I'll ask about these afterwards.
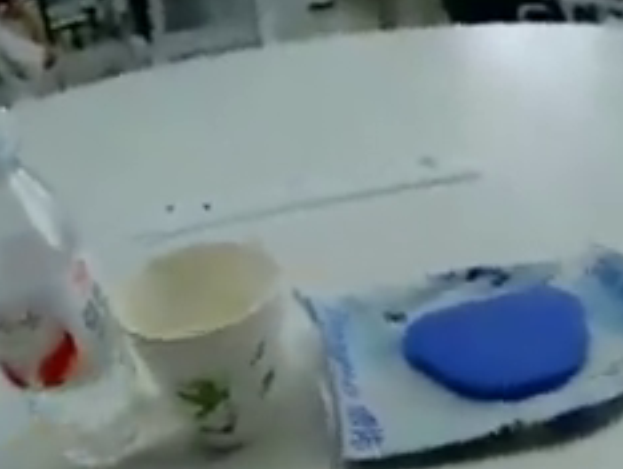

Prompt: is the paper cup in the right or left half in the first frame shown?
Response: Left.

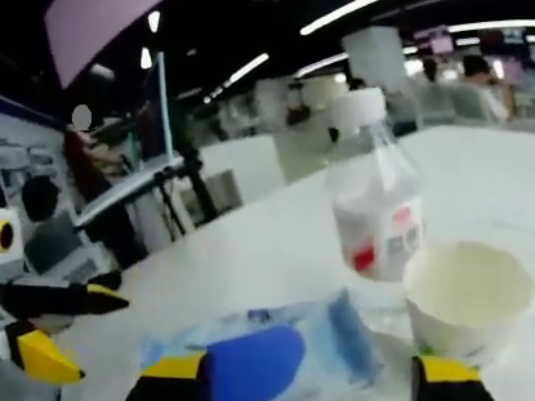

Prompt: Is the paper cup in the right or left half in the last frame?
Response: Right.

